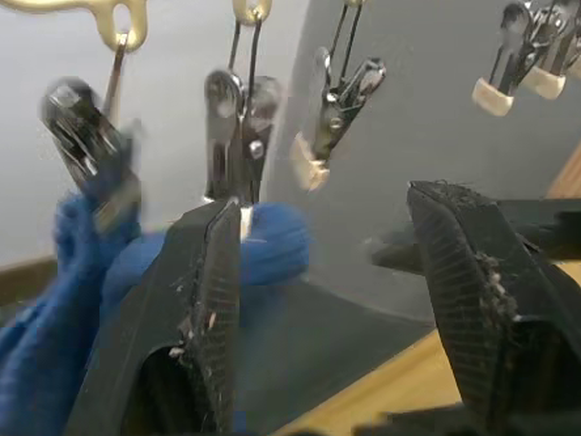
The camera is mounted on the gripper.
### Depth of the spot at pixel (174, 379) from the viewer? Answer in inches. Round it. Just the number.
3

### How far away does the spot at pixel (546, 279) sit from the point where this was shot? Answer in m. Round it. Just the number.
0.07

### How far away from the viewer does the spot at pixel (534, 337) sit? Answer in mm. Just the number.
66

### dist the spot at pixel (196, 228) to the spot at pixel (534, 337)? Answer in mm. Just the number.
53

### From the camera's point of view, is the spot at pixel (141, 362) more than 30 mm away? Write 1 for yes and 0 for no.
1

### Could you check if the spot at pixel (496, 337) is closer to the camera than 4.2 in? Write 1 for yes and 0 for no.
1

